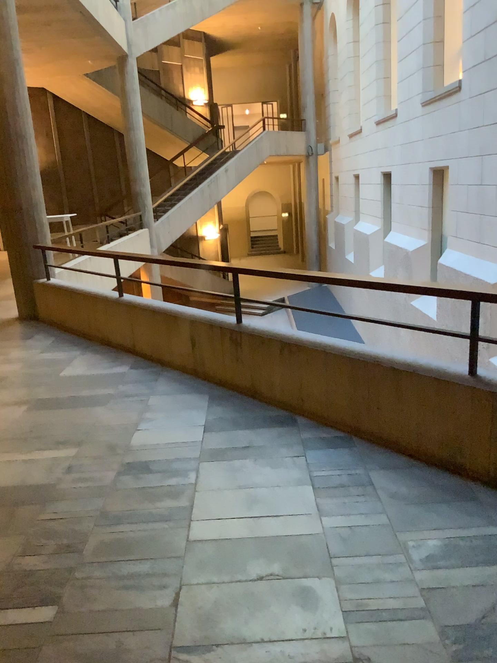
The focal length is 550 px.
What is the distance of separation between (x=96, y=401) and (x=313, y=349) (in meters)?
1.68

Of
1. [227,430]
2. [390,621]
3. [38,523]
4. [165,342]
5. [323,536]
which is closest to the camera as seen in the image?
[390,621]

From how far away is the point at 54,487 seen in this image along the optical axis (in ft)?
9.55

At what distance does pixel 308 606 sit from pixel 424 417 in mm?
1299

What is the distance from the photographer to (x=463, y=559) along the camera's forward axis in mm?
2172

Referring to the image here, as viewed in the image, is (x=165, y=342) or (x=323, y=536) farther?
(x=165, y=342)

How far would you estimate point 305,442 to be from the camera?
324cm

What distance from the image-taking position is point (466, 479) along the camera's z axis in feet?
9.02

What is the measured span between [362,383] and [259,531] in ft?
3.81

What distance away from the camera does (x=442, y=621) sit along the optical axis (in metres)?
1.89

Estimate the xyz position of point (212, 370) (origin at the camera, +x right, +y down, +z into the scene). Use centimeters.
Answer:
(-28, 36, 433)

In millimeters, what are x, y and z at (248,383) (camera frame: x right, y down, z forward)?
(8, 432, 4020)

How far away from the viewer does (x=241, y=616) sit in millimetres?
1969

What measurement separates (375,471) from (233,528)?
33.4 inches

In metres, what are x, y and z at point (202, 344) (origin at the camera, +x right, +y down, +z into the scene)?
(-0.36, 0.16, 4.41)

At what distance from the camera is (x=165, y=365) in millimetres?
4797

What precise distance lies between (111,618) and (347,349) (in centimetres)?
193

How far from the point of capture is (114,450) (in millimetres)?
3262

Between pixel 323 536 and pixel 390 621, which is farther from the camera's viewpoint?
pixel 323 536

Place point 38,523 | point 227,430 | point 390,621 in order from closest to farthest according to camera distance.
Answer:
1. point 390,621
2. point 38,523
3. point 227,430

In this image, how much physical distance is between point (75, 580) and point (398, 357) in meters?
1.95

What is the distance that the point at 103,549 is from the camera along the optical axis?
2.37 m

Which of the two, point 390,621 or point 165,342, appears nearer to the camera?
point 390,621
